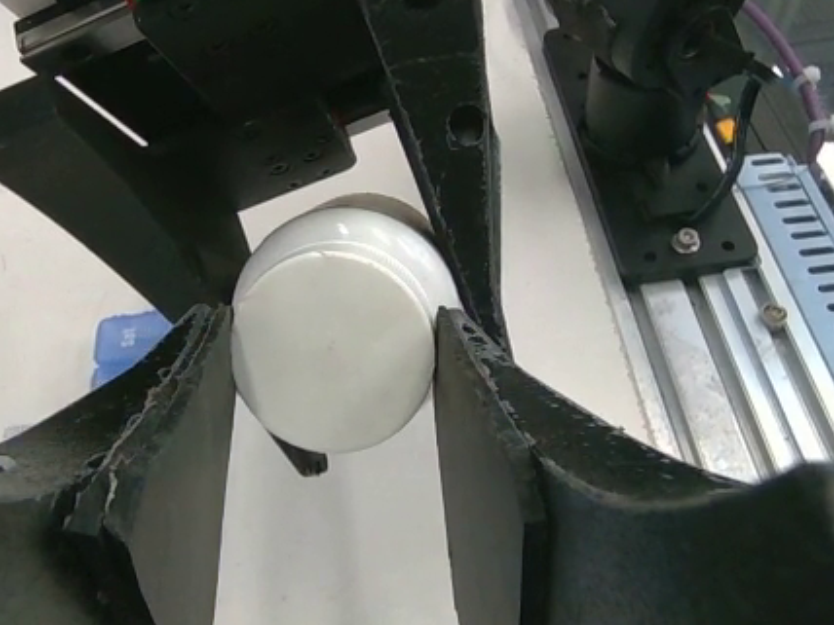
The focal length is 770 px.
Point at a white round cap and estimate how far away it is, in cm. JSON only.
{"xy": [341, 294], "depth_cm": 13.9}
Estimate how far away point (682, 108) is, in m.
0.393
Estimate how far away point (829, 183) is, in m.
0.416
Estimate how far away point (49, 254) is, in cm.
46.7
